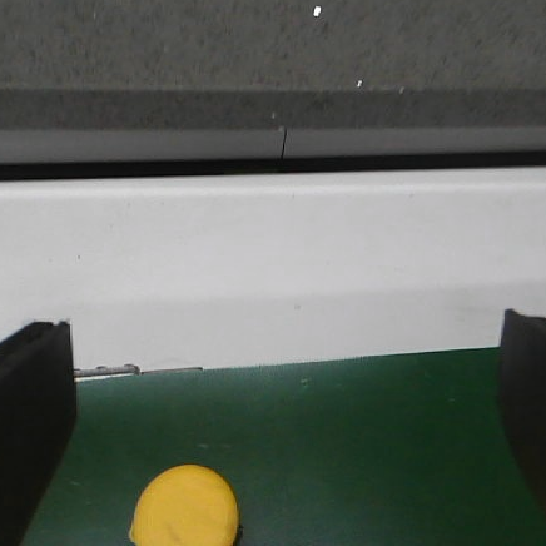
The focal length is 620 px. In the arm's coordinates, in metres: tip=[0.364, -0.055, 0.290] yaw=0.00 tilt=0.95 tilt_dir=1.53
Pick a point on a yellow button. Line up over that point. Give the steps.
Yellow button: pixel (188, 505)
Where the gripper would land: (241, 543)
Offset right in the picture ≈ -0.024 m
Offset up in the picture ≈ 0.010 m
Picture right, in the arm's axes = (cos(yaw), sin(yaw)) = (cos(0.00), sin(0.00)) = (1.000, 0.000)
Picture up, in the arm's axes = (-sin(yaw), cos(yaw)) = (0.000, 1.000)
Move = offset right * picture right + offset up * picture up = -0.024 * (1.000, 0.000) + 0.010 * (0.000, 1.000) = (-0.024, 0.010) m
Target = tip + move = (0.364, -0.055) + (-0.024, 0.010) = (0.340, -0.045) m
Length of the move = sqrt((-0.024)^2 + 0.010^2) = 0.026 m
Already lined up (within 0.02 m)? 0.026 >= 0.02, so no
